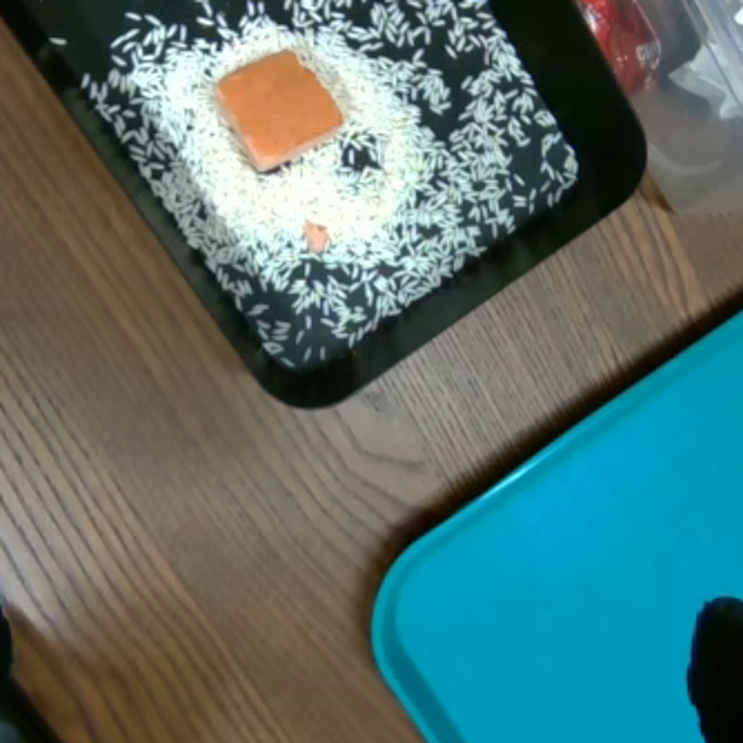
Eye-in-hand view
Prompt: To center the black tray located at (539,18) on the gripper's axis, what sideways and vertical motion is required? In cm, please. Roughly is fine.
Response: 8 right; 7 up

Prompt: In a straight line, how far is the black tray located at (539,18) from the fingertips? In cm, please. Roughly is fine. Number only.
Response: 29

